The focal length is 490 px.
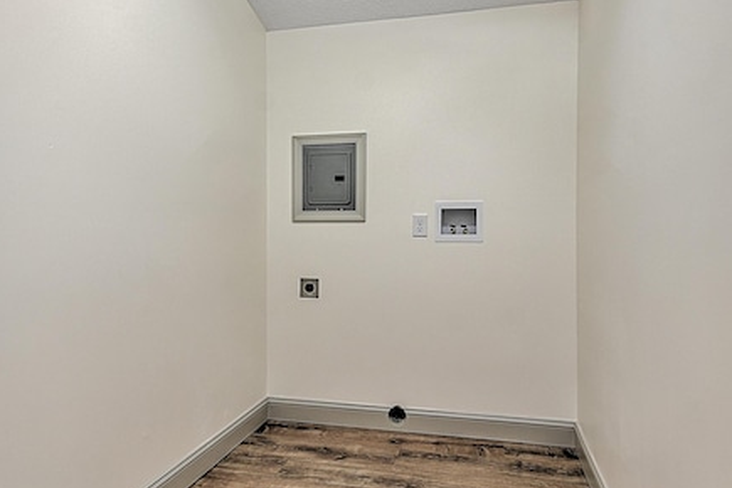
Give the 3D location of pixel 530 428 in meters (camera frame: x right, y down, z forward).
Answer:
(0.81, 0.90, 2.40)

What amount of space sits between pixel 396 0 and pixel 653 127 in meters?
1.59

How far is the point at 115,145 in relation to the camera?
1596 mm

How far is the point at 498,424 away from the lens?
8.00ft

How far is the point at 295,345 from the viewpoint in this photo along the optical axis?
269 cm

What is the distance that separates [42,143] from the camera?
1.33m

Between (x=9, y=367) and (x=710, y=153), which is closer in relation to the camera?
(x=710, y=153)

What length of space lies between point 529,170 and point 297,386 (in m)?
1.66

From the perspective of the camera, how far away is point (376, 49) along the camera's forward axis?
255cm

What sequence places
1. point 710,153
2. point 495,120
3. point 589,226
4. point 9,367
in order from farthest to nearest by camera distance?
point 495,120
point 589,226
point 9,367
point 710,153

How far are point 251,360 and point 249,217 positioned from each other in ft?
2.43

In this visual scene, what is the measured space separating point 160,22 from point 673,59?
167 centimetres

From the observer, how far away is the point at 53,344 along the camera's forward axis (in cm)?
137

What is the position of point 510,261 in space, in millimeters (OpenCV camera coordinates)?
(719, 87, 2431)

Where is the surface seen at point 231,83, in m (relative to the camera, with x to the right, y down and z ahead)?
(-0.64, -0.76, 2.33)

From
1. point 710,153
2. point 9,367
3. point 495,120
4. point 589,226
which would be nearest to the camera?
point 710,153

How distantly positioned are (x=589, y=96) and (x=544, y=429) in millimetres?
1559

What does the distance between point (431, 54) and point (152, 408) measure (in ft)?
6.70

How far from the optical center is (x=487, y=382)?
2468 mm

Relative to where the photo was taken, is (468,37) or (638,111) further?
(468,37)

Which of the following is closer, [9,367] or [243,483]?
[9,367]

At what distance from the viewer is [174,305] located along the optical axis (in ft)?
6.26

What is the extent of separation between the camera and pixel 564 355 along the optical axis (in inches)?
93.6
